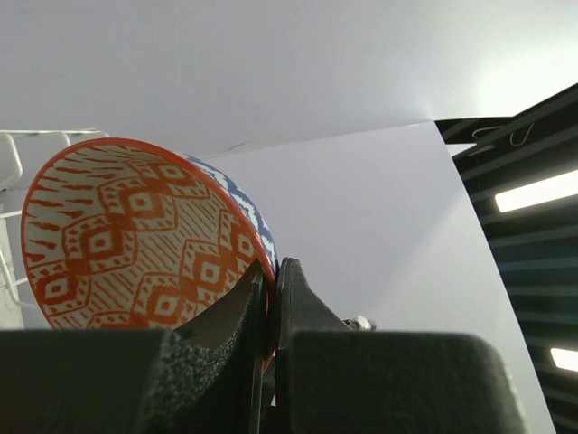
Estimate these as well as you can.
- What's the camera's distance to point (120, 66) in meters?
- 0.413 meters
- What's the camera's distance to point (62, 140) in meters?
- 0.530 meters
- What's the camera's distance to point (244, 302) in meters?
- 0.095 meters
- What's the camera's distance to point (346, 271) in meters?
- 0.741 meters
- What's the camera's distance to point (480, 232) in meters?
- 0.856 meters
